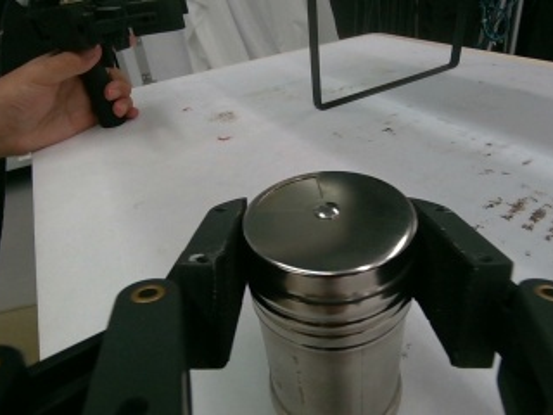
Say the depth of the spot at pixel (450, 274). Report lengths in mm. Answer in JSON.
Answer: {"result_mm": 75}
Depth of the steel canister at pixel (329, 286) from the viewer? Report lengths in mm. Answer in JSON.
Answer: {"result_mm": 72}
i need the depth for the spot at pixel (406, 223)
Report lengths in mm. Answer in JSON.
Answer: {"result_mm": 82}
How far does the camera sit from the spot at pixel (476, 31)? Report lengths in mm. Answer in JSON.
Answer: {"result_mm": 1908}
What is the depth value of the spot at pixel (389, 151)? Report lengths in mm. Answer in JSON.
Answer: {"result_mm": 272}
Which of the spot at pixel (507, 28) and the spot at pixel (431, 298) is at the greater distance from the camera? Answer in JSON.
Answer: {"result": "spot at pixel (507, 28)"}
Please report the distance between the lens and the spot at pixel (146, 213). Report lengths in mm. Answer in JSON.
Answer: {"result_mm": 240}
Now find how far the spot at pixel (476, 31) is from the steel canister at pixel (329, 286). Report lengths in mm. Answer in JSON.
Answer: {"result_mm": 2306}
